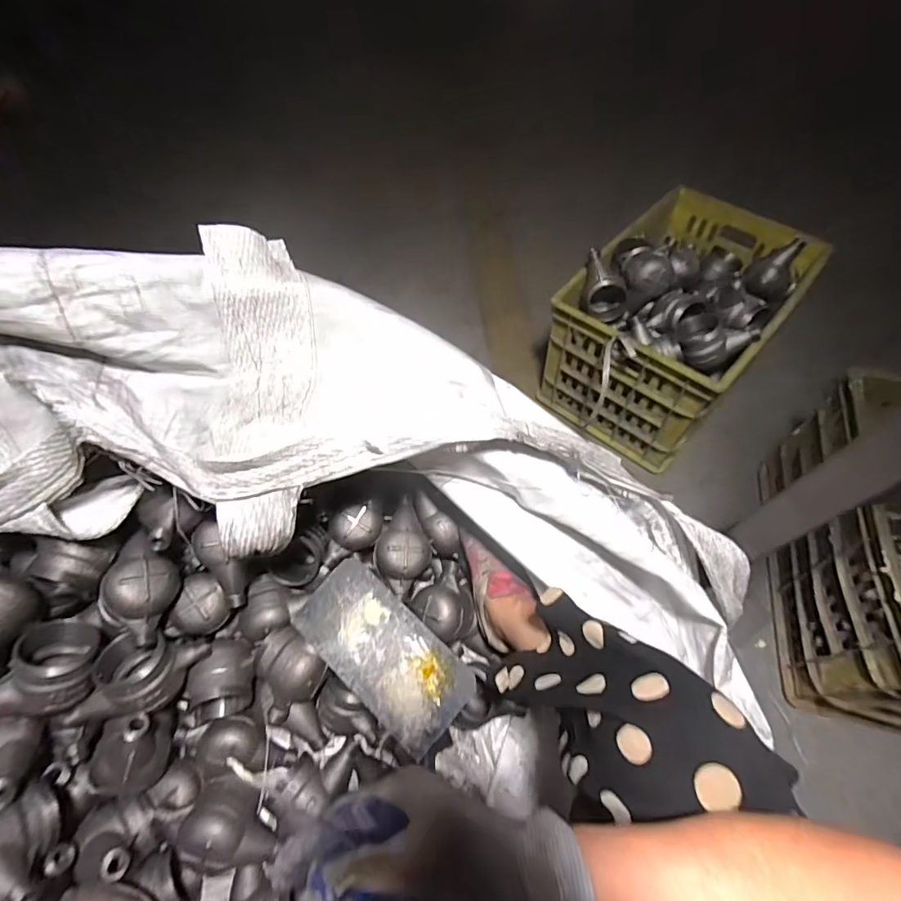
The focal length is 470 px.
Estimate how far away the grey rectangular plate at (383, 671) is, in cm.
60.9
